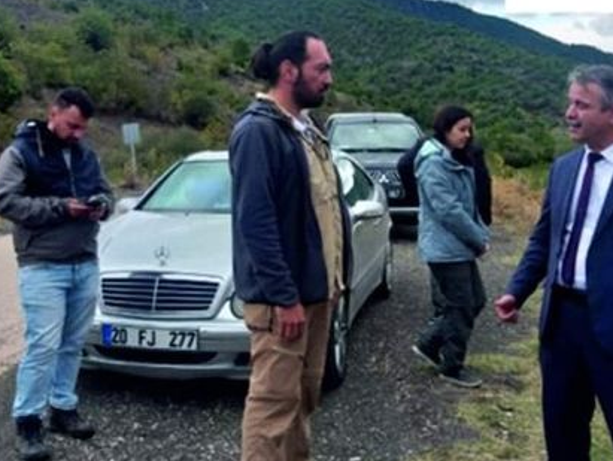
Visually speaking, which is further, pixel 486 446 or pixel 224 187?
pixel 224 187

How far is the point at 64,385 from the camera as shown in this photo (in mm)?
4209

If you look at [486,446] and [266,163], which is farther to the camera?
[486,446]

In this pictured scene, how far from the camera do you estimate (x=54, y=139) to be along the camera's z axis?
4.04 meters

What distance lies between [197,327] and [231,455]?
0.77m

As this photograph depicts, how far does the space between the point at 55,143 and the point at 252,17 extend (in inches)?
2599

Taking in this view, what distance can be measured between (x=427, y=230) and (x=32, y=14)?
49.9 m

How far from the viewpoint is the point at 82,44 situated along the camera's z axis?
40948 mm

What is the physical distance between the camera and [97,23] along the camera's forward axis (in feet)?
142

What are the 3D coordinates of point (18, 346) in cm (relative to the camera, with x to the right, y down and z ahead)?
(-230, 93, 603)

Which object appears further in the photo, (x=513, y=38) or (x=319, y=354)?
(x=513, y=38)

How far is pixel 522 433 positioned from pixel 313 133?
2242 millimetres

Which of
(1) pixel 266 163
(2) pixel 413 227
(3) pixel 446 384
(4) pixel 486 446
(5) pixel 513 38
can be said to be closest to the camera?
(1) pixel 266 163

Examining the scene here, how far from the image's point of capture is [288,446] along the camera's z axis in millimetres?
3425

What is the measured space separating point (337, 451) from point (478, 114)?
43.2 m

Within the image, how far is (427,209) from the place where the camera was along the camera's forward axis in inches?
198

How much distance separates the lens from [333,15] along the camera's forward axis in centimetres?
6667

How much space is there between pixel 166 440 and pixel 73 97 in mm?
1909

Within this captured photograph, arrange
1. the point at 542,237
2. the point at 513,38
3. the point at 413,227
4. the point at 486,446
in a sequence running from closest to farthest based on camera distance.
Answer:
1. the point at 542,237
2. the point at 486,446
3. the point at 413,227
4. the point at 513,38

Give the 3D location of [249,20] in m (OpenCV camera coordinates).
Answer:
(-4.94, -18.28, 66.89)

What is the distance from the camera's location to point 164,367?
4483mm

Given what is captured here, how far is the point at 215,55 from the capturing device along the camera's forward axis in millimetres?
48234

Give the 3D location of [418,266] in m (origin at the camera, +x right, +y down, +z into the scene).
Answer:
(1.30, 0.42, 9.28)
